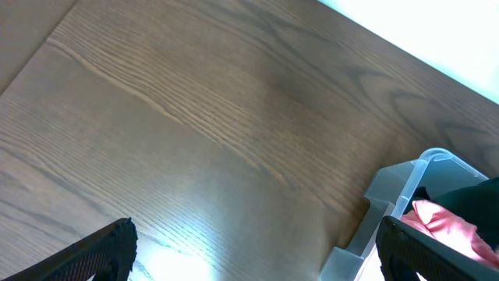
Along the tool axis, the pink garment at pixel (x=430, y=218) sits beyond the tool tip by 181 millimeters.
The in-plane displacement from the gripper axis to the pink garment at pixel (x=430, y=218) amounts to 239 millimeters to the right and 166 millimeters down.
